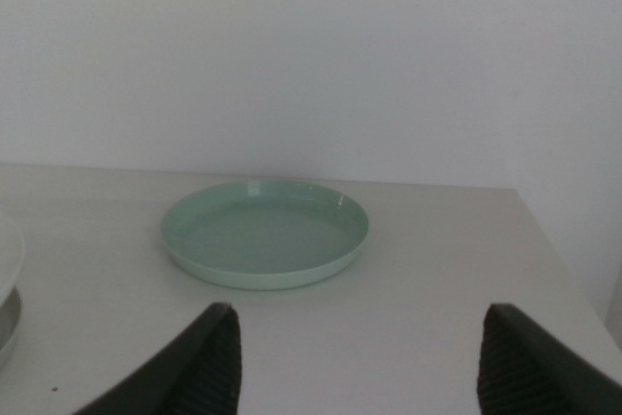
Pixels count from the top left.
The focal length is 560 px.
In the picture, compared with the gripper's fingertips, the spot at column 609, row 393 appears lower.
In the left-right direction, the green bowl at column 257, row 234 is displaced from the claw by 78 mm to the left.
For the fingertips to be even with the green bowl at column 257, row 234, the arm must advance 381 mm.
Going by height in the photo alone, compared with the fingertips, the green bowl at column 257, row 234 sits higher.
